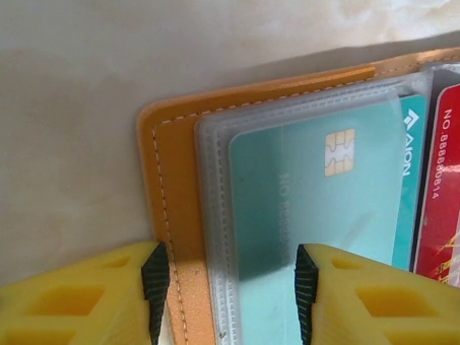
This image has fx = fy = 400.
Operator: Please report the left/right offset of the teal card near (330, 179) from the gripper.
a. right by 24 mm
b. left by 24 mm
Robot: a
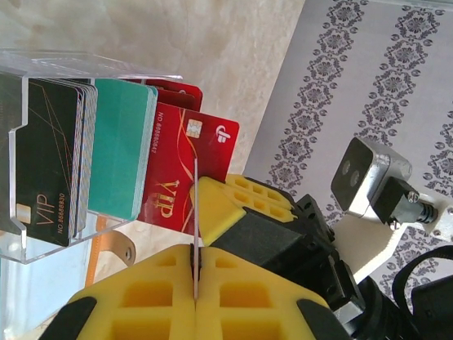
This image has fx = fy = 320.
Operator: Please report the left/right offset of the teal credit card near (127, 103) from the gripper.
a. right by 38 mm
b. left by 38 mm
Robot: b
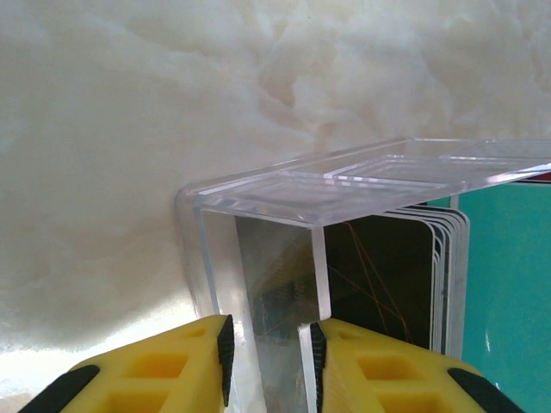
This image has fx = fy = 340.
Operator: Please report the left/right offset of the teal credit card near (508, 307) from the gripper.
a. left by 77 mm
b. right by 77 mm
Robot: b
